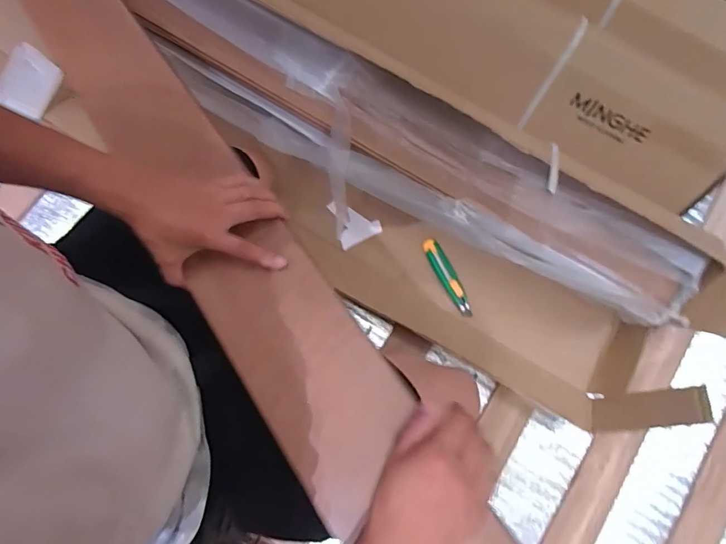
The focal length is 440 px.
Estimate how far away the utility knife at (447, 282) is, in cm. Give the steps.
Edge pixels: (426, 239), (470, 316)
Physical size across the line of sight: about 17.8 cm
Apparent size = sqrt((470 - 426)^2 + (316 - 239)^2) = 89 px
Distance from the camera = focal length * physical size / apparent size = 440 * 17.8 / 89 = 88.0 cm
